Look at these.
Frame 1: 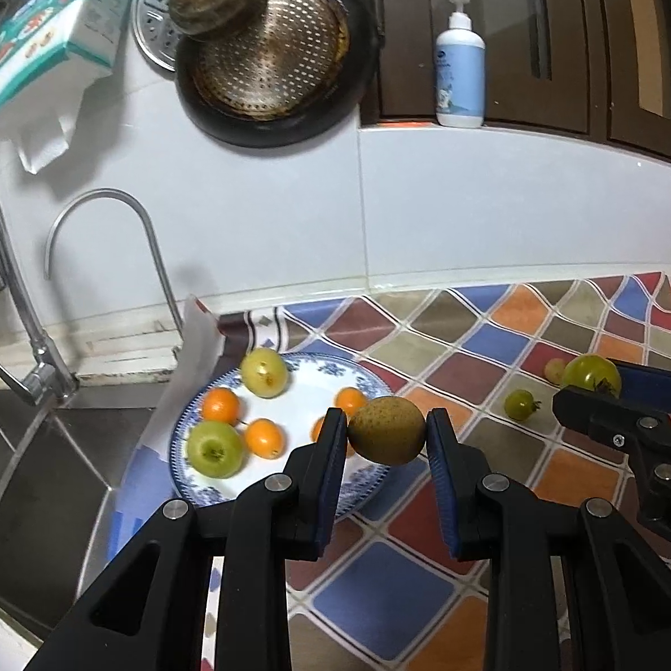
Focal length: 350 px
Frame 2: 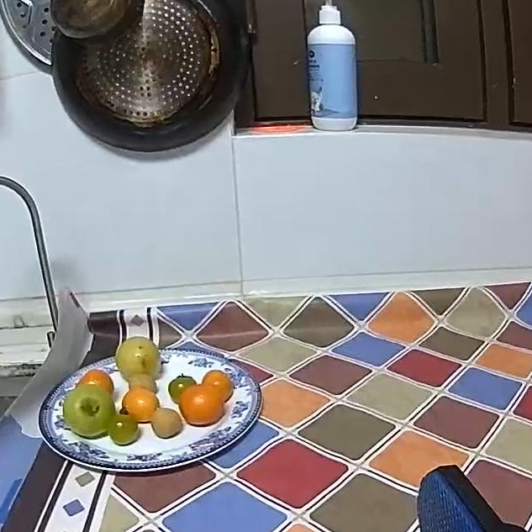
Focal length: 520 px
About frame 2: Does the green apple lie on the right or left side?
left
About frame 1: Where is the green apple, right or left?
left
